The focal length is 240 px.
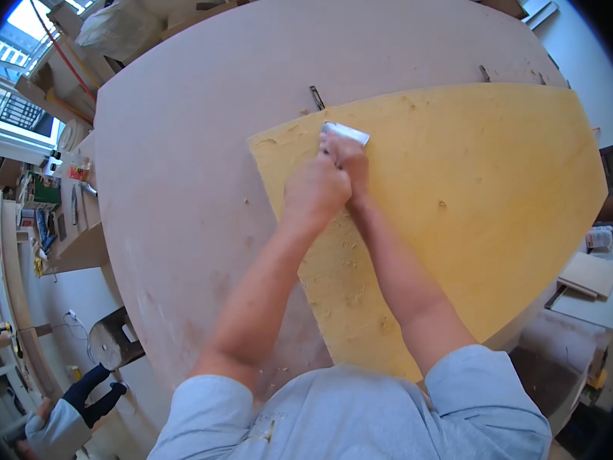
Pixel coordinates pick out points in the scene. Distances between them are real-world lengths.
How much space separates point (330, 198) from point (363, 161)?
0.415 feet

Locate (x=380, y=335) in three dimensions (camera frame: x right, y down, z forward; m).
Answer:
(0.166, 0.232, 0.466)

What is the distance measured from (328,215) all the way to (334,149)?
0.140m

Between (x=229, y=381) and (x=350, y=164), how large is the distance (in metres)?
0.365

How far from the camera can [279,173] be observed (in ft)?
1.505

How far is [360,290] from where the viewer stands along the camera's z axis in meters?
0.466

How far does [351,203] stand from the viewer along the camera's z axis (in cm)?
39.3

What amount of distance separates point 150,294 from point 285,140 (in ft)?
1.558

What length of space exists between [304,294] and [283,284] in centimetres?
17.6

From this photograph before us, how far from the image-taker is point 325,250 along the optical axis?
46.0cm

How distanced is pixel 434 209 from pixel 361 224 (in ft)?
0.697

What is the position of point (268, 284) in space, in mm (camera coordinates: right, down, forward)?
(-47, 68, 286)

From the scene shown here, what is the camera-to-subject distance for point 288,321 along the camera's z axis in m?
0.476

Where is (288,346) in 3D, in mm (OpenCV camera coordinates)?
(-37, 258, 475)

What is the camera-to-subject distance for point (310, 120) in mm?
463

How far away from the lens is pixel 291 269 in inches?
11.97

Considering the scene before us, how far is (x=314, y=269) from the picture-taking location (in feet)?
1.507

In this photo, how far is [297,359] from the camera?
0.473 meters
